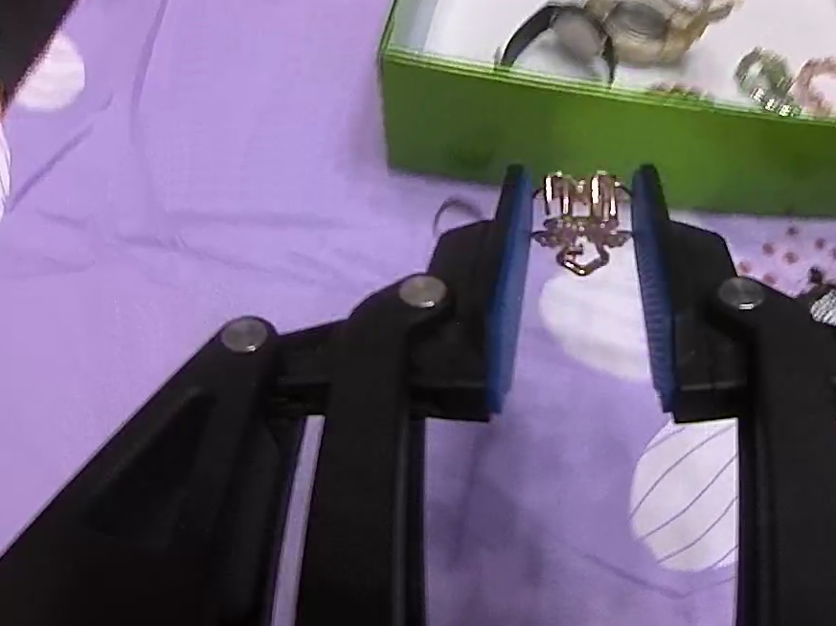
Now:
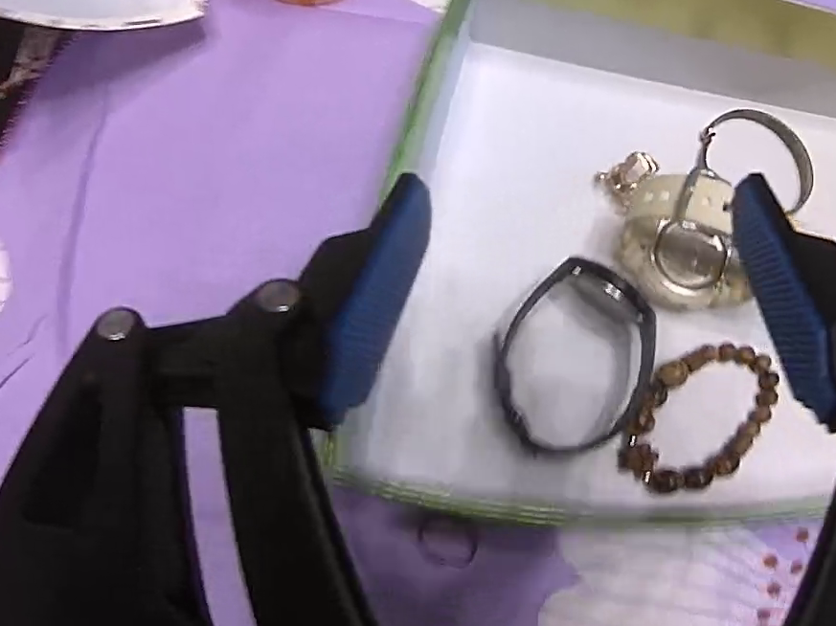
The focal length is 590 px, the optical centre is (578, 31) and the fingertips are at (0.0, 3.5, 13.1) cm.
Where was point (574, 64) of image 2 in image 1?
out of view
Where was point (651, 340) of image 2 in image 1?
[611, 76]
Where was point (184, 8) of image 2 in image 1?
out of view
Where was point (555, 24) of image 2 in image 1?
out of view
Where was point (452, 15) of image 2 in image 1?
out of view
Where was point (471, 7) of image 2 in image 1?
out of view
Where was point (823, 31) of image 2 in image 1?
out of view
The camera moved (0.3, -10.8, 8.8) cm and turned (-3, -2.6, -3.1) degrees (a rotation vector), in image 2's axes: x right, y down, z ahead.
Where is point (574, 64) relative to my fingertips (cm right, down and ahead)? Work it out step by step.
Same point in image 1: out of view, so can't triangulate
Estimated depth ≈ 29.0 cm
Right of the camera = (x − centre x) × depth / focal length = (574 − 578) × 29.0 / 590 = -0.2 cm
Down from the camera = (y − centre y) × depth / focal length = (64 − 31) × 29.0 / 590 = 1.6 cm
Offset = (right, down, depth) − fingertips = (-0.2, 1.6, 29.0) − (0.0, 3.5, 13.1) = (-0.2, -1.9, 15.9) cm
Between the fingers? no
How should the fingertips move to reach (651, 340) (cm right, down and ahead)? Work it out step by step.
Same point in image 1: (611, 76)
Lens distortion: too large to triangulate
Estimated depth ≈ 18.4 cm
Right of the camera ≈ 2.6 cm
Down from the camera ≈ 10.8 cm
Offset = (right, down, depth) − fingertips = (2.6, 10.8, 18.4) − (0.0, 3.5, 13.1) = (2.6, 7.3, 5.3) cm
Between the fingers? no
